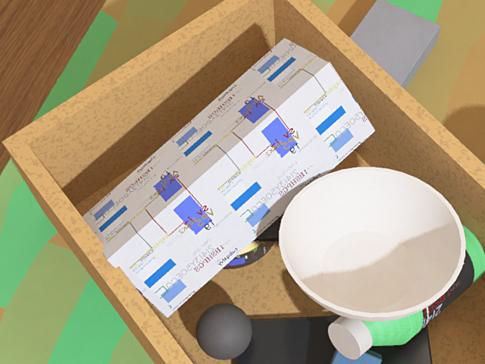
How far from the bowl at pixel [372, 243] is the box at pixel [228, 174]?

0.120 metres

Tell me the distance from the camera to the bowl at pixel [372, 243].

0.634 metres

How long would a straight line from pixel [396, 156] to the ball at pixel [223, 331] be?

0.197 metres

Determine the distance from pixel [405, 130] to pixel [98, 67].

0.316 metres

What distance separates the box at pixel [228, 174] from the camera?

0.602 metres

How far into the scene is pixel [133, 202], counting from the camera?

0.621 metres

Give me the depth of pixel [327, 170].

0.634 metres

